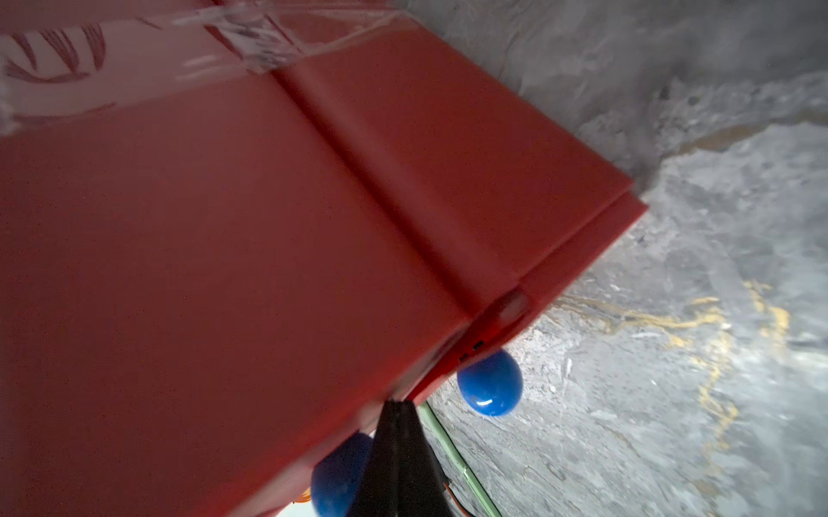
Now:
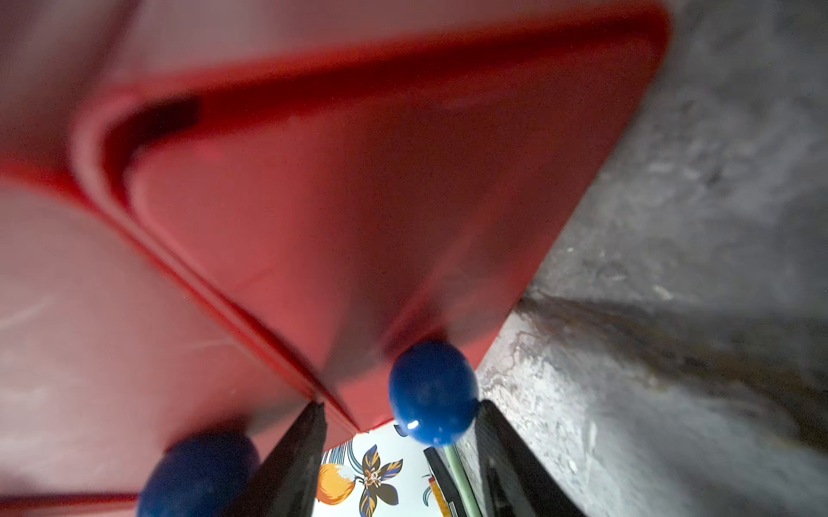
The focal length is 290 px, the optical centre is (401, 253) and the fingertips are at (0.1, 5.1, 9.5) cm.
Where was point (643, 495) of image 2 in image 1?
[600, 391]
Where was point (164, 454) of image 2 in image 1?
[314, 468]
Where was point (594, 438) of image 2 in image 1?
[569, 368]
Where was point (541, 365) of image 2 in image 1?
[532, 332]
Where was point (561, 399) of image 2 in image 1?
[547, 350]
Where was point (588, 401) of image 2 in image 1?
[567, 347]
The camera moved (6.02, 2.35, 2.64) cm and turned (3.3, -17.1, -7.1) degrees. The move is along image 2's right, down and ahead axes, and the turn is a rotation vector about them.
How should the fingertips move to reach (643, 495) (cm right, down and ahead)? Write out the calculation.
Same point in image 1: (600, 391)
Lens distortion: small
With the camera's turn undone = (600, 391) rotated by (-3.3, 17.1, 7.1) degrees = (749, 500)
Parallax in x = 749 - 643 = 106 px
Pixels from centre = 749 - 401 = 348 px
Depth = (focal length * move right - pixels from centre * move ahead) / parallax = (290 * 6.02 - 348 * 2.64) / 106 = (1745.8 - 918.72) / 106 = 827.08 / 106 = 7.8 cm
Right of the camera ~ 6.6 cm
Down from the camera ~ 6.1 cm
Offset = (right, down, depth) - fingertips = (6.6, 6.1, 7.8) - (0.1, 5.1, 9.5) = (6.5, 1.0, -1.7) cm
If I closed now, would that point be between the fingertips? no
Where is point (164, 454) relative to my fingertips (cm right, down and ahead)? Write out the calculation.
Same point in image 1: (314, 468)
Lens distortion: small
With the camera's turn undone = (314, 468) rotated by (-3.3, 17.1, 7.1) degrees = (375, 475)
Parallax in x = 375 - 164 = 211 px
Pixels from centre = 375 - 401 = -26 px
Depth = (focal length * move right - pixels from centre * move ahead) / parallax = (290 * 6.02 - (-26) * 2.64) / 211 = (1745.8 - (-68.64)) / 211 = 1814.44 / 211 = 8.6 cm
Right of the camera ~ -7.1 cm
Down from the camera ~ 5.6 cm
Offset = (right, down, depth) - fingertips = (-7.1, 5.6, 8.6) - (0.1, 5.1, 9.5) = (-7.2, 0.5, -0.9) cm
If I closed now, would that point be between the fingertips? no
